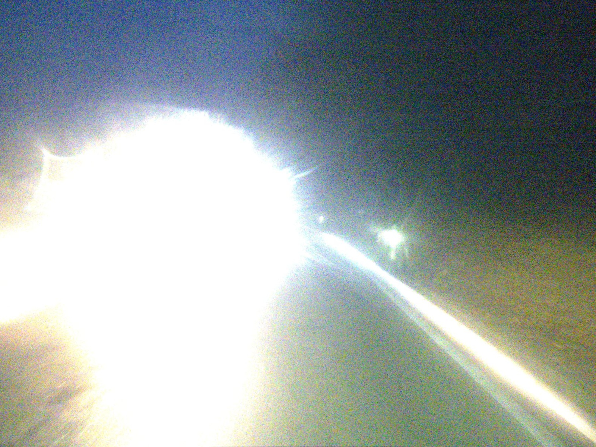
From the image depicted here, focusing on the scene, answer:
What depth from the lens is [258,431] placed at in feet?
28.5

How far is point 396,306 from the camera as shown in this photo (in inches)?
766

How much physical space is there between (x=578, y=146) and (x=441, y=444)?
27987mm

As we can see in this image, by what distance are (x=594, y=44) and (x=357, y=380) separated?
58.7 feet

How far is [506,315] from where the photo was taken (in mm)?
16393

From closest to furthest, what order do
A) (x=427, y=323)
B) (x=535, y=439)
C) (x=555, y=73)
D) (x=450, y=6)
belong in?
(x=535, y=439)
(x=427, y=323)
(x=555, y=73)
(x=450, y=6)

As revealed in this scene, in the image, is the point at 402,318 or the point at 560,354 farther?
the point at 402,318

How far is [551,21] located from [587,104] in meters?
4.24

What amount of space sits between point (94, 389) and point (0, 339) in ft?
12.9

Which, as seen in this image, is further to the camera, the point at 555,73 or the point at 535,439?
the point at 555,73

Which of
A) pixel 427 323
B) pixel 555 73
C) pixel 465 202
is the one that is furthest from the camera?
pixel 465 202

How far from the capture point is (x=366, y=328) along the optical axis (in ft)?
51.3

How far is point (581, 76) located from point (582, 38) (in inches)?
43.4

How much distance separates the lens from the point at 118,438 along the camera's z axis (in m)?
8.46

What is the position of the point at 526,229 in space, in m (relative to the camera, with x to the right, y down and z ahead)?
(4.74, 0.13, 26.48)

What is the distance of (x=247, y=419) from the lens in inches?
359

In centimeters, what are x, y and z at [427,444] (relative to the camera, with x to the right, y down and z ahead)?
(84, 143, 828)

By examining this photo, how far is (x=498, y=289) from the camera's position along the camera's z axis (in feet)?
68.1

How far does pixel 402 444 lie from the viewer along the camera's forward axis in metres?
8.27

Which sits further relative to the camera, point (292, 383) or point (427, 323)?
point (427, 323)

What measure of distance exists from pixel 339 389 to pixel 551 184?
74.5 ft

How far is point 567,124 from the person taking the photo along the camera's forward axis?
32.5 m

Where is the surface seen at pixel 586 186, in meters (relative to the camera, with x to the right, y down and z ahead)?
(6.20, -0.78, 27.38)
